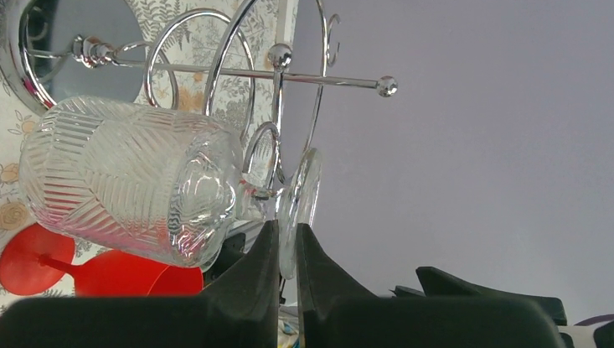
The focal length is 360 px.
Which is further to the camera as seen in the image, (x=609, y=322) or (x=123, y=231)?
(x=609, y=322)

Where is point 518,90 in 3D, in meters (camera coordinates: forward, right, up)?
(0.769, 0.443, 0.174)

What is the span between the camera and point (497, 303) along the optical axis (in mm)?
34

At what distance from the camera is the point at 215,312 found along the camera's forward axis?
35mm

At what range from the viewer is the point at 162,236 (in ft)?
0.439

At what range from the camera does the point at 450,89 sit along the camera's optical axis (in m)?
0.809

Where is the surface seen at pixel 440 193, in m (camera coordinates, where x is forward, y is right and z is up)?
(0.841, 0.307, -0.045)

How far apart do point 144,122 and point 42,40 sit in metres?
0.255

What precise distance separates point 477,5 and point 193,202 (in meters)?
0.841

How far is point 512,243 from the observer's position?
807 mm

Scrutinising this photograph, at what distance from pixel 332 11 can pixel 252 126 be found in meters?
0.366

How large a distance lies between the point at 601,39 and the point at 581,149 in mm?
213

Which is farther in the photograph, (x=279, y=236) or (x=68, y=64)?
(x=68, y=64)

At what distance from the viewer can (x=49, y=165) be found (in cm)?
13.5

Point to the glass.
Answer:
(131,186)

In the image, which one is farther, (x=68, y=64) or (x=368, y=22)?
(x=368, y=22)

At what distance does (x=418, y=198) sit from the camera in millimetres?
857

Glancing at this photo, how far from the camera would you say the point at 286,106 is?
924 millimetres
